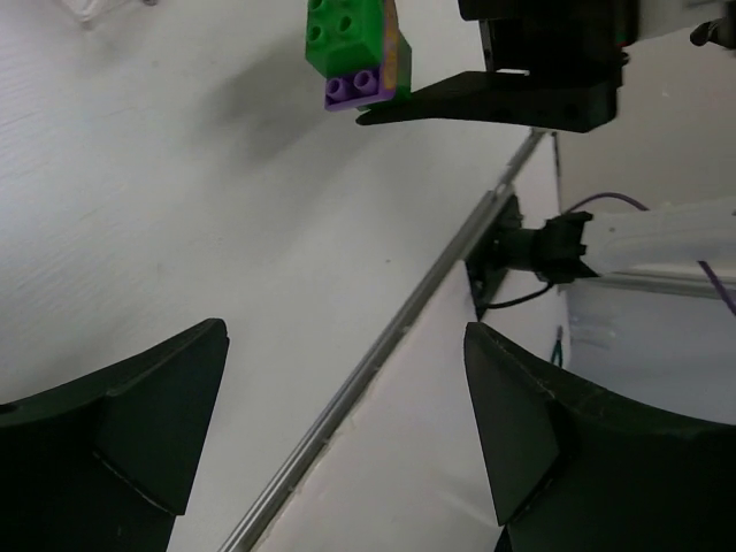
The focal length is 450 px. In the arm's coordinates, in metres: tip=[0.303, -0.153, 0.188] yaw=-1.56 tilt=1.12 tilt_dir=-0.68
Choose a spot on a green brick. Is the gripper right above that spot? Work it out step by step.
Green brick: at (343, 28)
Where the gripper would land: (108, 287)
Gap right in the image ≈ 0.050 m
Gap up in the image ≈ 0.122 m
Image right, in the arm's axes = (cos(yaw), sin(yaw)) = (cos(-1.56), sin(-1.56)) = (0.011, -1.000)
Image up, in the arm's axes = (-sin(yaw), cos(yaw)) = (1.000, 0.011)
Move = gap right × image right + gap up × image up = 0.050 × (0.011, -1.000) + 0.122 × (1.000, 0.011) = (0.123, -0.049) m
New position = tip + move = (0.303, -0.153) + (0.123, -0.049) = (0.426, -0.202) m
Distance to move = √(0.123² + (-0.049)²) = 0.132 m
Lined up (within 0.02 m)? 0.132 ≥ 0.02, so no
